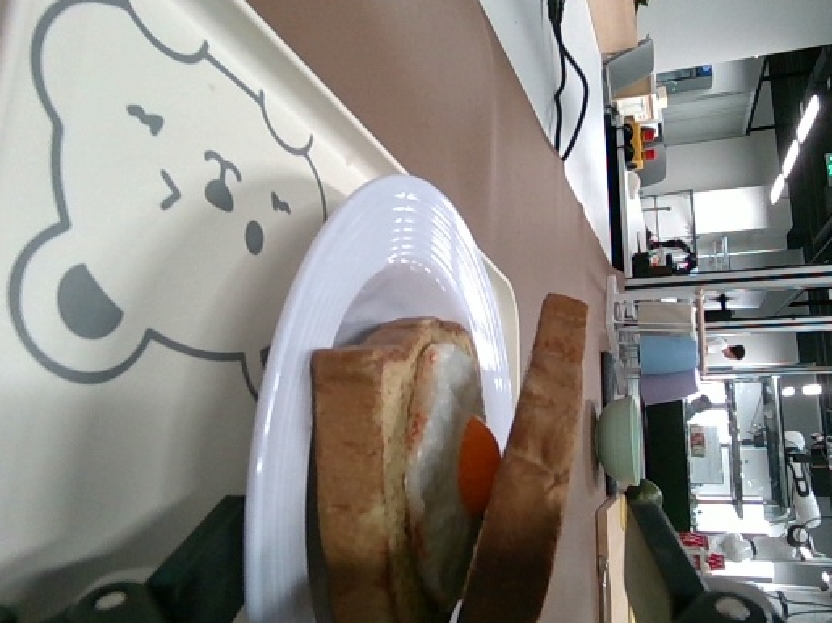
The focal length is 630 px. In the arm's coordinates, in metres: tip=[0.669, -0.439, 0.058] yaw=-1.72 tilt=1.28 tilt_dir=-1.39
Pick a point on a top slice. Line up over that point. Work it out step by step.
Top slice: pixel (525, 502)
Where the gripper would land: (400, 534)
Error right in the picture ~ -0.007 m (as if seen from straight overhead; perspective puts the point's pixel right of the landing spot)
Error up in the picture ~ 0.009 m
Picture right, in the arm's axes = (cos(yaw), sin(yaw)) = (cos(-1.72), sin(-1.72)) = (-0.149, -0.989)
Picture up, in the arm's axes = (-sin(yaw), cos(yaw)) = (0.989, -0.149)
Move = error right * picture right + error up * picture up = -0.007 * (-0.149, -0.989) + 0.009 * (0.989, -0.149) = (0.010, 0.006) m
Goal = tip + move = (0.669, -0.439) + (0.010, 0.006) = (0.679, -0.433) m
Distance to move = sqrt(0.010**2 + 0.006**2) = 0.012 m
Lined up to begin with (within 0.02 m)? 0.012 < 0.02, so yes
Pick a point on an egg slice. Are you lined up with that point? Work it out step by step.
Egg slice: pixel (443, 467)
Where the gripper would land: (400, 534)
Error right in the picture ~ 0.026 m
Error up in the picture ~ 0.017 m
Picture right, in the arm's axes = (cos(yaw), sin(yaw)) = (cos(-1.72), sin(-1.72)) = (-0.149, -0.989)
Picture up, in the arm's axes = (-sin(yaw), cos(yaw)) = (0.989, -0.149)
Move = error right * picture right + error up * picture up = 0.026 * (-0.149, -0.989) + 0.017 * (0.989, -0.149) = (0.013, -0.028) m
Goal = tip + move = (0.669, -0.439) + (0.013, -0.028) = (0.682, -0.467) m
Distance to move = sqrt(0.013**2 + (-0.028)**2) = 0.031 m
Lined up (within 0.02 m)? 0.031 >= 0.02, so no
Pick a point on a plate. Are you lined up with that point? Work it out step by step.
Plate: pixel (364, 262)
Where the gripper would land: (400, 534)
Error right in the picture ~ -0.005 m
Error up in the picture ~ 0.076 m
Picture right, in the arm's axes = (cos(yaw), sin(yaw)) = (cos(-1.72), sin(-1.72)) = (-0.149, -0.989)
Picture up, in the arm's axes = (-sin(yaw), cos(yaw)) = (0.989, -0.149)
Move = error right * picture right + error up * picture up = -0.005 * (-0.149, -0.989) + 0.076 * (0.989, -0.149) = (0.076, -0.006) m
Goal = tip + move = (0.669, -0.439) + (0.076, -0.006) = (0.745, -0.445) m
Distance to move = sqrt(0.076**2 + (-0.006)**2) = 0.076 m
Lined up (within 0.02 m)? 0.076 >= 0.02, so no
